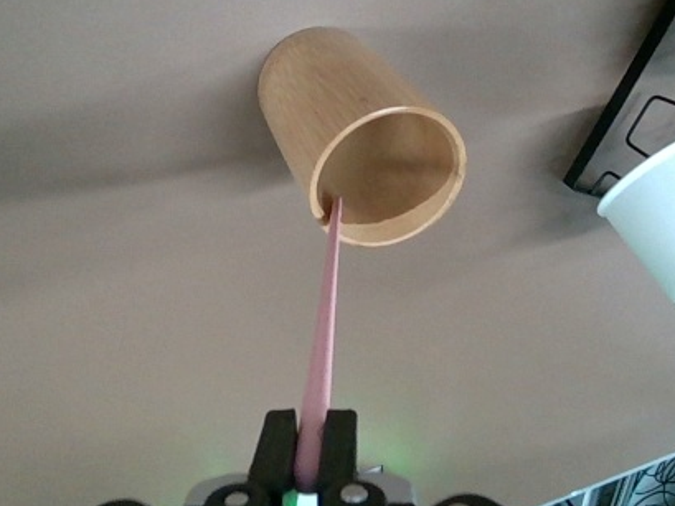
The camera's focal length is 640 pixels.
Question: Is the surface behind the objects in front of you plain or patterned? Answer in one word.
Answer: Plain

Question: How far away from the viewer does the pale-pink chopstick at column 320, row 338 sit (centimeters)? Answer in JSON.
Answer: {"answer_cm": 19}

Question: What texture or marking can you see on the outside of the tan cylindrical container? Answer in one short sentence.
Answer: It has a fine wood-grain look.

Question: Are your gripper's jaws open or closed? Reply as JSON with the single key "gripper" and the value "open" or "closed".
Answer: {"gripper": "closed"}

